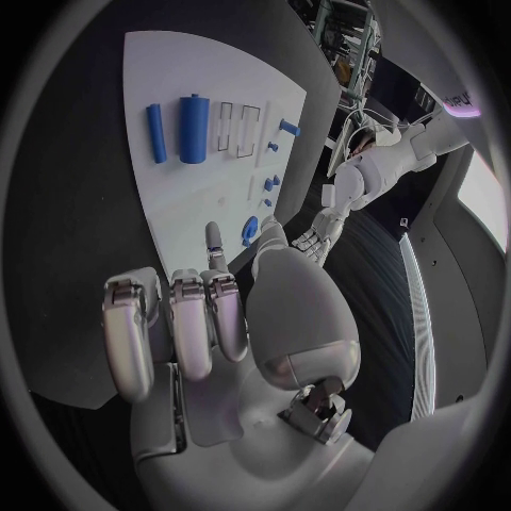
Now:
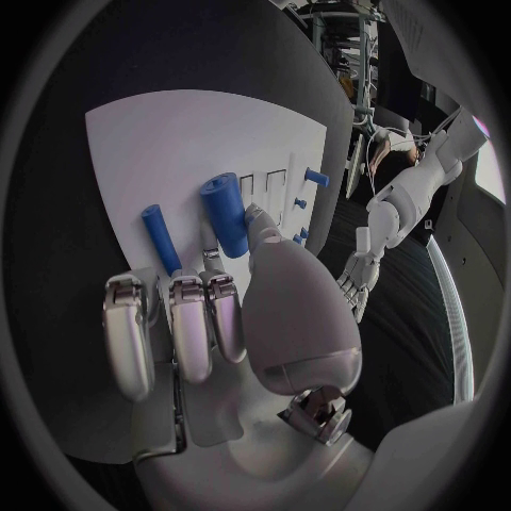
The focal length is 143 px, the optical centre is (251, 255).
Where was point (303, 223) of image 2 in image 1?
[277, 171]
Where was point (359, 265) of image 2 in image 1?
[324, 222]
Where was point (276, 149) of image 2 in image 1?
[254, 93]
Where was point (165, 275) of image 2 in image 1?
[153, 164]
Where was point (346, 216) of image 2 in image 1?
hidden
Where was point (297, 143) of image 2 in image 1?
[275, 95]
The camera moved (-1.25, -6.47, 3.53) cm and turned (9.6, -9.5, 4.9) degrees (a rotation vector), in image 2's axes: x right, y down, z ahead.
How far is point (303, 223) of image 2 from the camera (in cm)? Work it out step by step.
In image 1: (277, 171)
Lens distortion: too large to triangulate
Estimated depth ≈ 34.0 cm
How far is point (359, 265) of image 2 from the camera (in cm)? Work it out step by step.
In image 1: (324, 222)
Lens distortion: too large to triangulate
Estimated depth ≈ 30.6 cm
